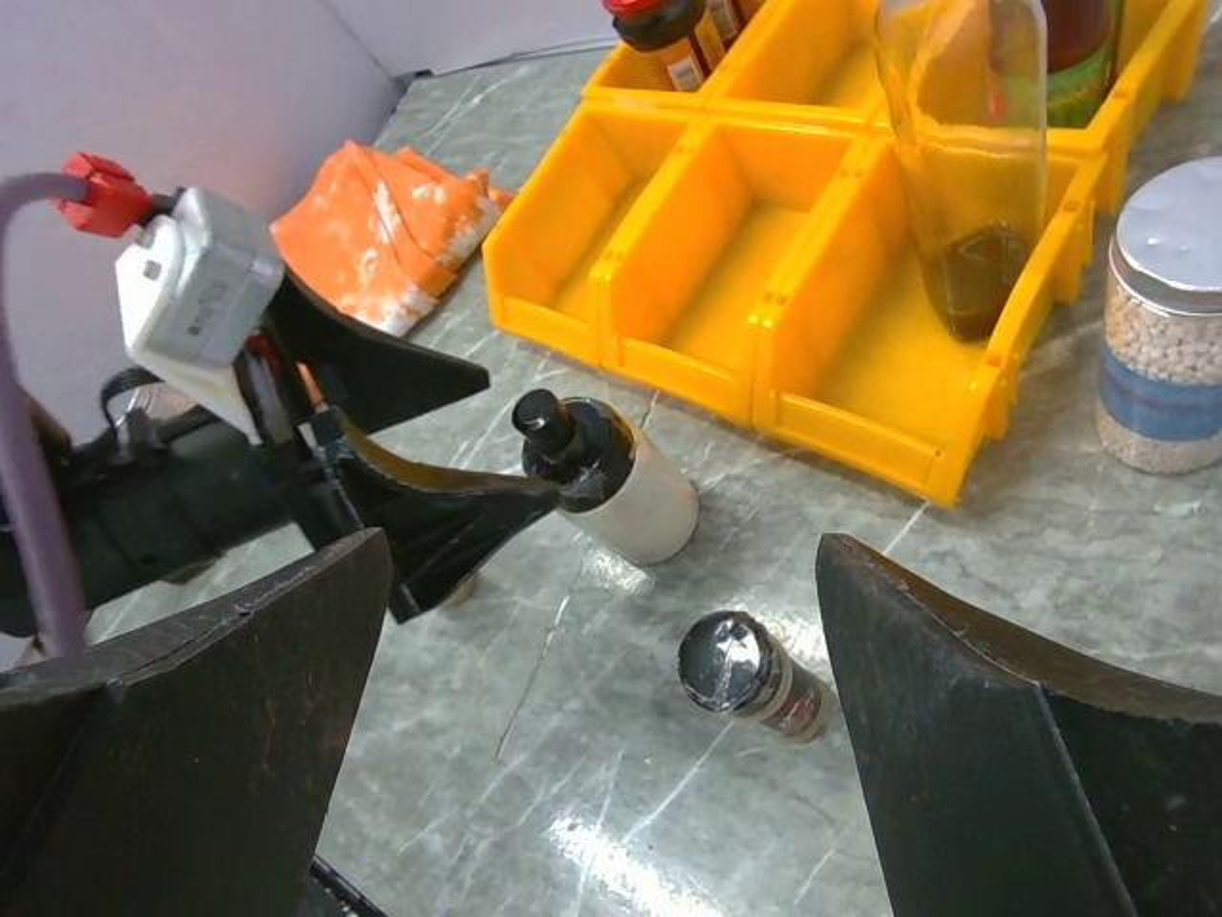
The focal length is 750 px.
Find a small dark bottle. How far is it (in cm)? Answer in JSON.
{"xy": [736, 669], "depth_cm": 30.2}
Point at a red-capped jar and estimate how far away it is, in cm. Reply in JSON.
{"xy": [673, 33], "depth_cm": 50.3}
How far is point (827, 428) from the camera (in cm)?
40.0
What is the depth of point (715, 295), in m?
0.527
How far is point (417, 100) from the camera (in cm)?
85.9
